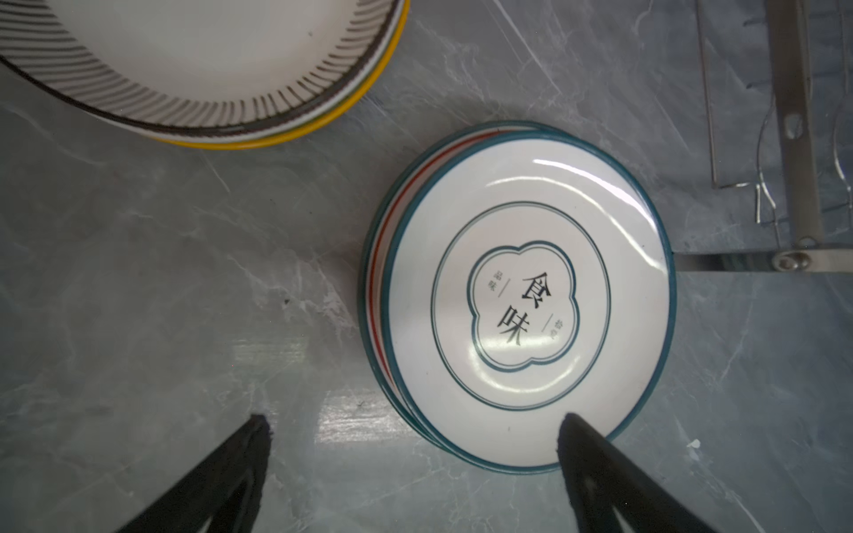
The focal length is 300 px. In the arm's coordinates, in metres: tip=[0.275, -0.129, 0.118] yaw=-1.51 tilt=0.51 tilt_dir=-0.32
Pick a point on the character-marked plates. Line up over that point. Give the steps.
Character-marked plates: pixel (522, 295)
Spot straight below the gripper: (393, 364)
Error right in the image ≈ 0.082 m
Error up in the image ≈ 0.031 m
Image right, in the arm's axes = (cos(yaw), sin(yaw)) = (cos(-1.51), sin(-1.51)) = (0.061, -0.998)
Image up, in the arm's axes = (-sin(yaw), cos(yaw)) = (0.998, 0.061)
Move = error right × image right + error up × image up = 0.082 × (0.061, -0.998) + 0.031 × (0.998, 0.061) = (0.036, -0.080) m
Target = tip + move = (0.275, -0.129) + (0.036, -0.080) = (0.311, -0.209) m
Length of the move = √(0.036² + (-0.080)²) = 0.088 m
Lined up to begin with (within 0.02 m)? 0.088 ≥ 0.02, so no
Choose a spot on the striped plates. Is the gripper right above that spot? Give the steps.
Striped plates: pixel (208, 59)
Spot straight below the gripper: (393, 364)
Error right in the image ≈ -0.095 m
Error up in the image ≈ 0.151 m
Image right, in the arm's axes = (cos(yaw), sin(yaw)) = (cos(-1.51), sin(-1.51)) = (0.061, -0.998)
Image up, in the arm's axes = (-sin(yaw), cos(yaw)) = (0.998, 0.061)
Move = error right × image right + error up × image up = -0.095 × (0.061, -0.998) + 0.151 × (0.998, 0.061) = (0.145, 0.104) m
Target = tip + move = (0.275, -0.129) + (0.145, 0.104) = (0.420, -0.025) m
Length of the move = √(0.145² + 0.104²) = 0.178 m
Lined up (within 0.02 m)? 0.178 ≥ 0.02, so no
